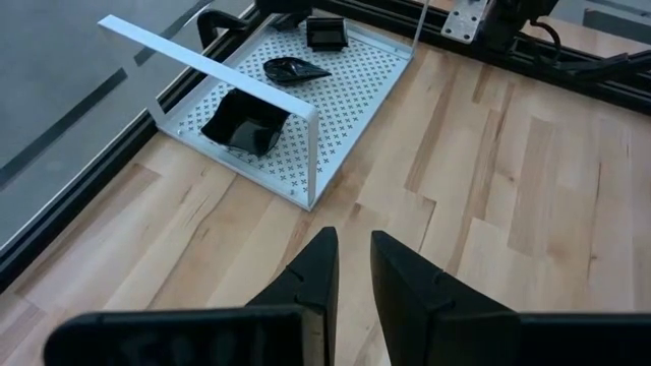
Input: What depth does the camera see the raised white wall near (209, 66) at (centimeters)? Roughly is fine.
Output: around 27cm
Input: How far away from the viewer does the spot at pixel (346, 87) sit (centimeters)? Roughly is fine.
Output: around 47cm
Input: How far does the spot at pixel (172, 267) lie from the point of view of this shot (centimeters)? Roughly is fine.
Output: around 34cm
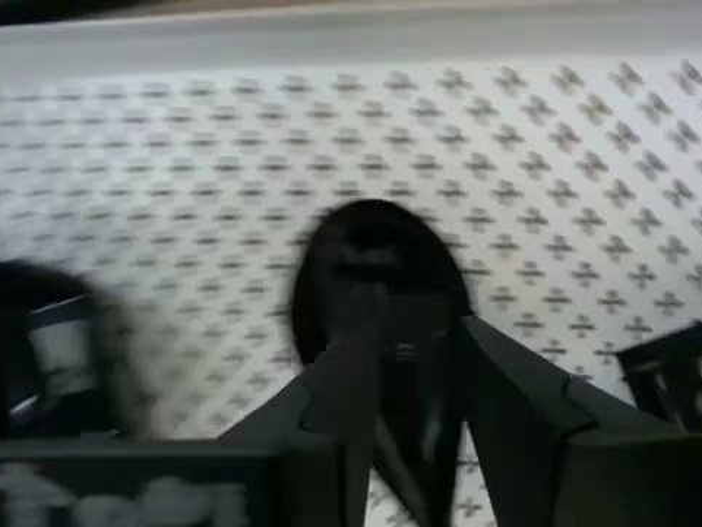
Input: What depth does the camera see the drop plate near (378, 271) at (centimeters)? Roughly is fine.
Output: around 14cm
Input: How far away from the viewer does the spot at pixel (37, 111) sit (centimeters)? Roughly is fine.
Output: around 16cm
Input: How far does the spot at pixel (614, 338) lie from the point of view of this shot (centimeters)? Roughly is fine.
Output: around 14cm
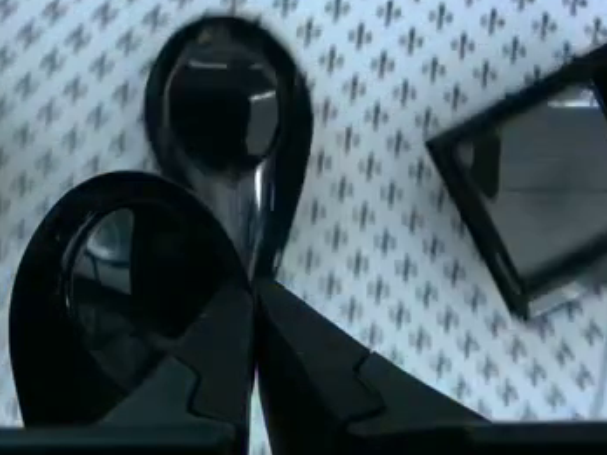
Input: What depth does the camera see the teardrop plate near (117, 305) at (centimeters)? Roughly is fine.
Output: around 12cm
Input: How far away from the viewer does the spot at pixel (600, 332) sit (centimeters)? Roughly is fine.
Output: around 20cm
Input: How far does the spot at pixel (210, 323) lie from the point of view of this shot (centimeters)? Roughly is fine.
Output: around 8cm
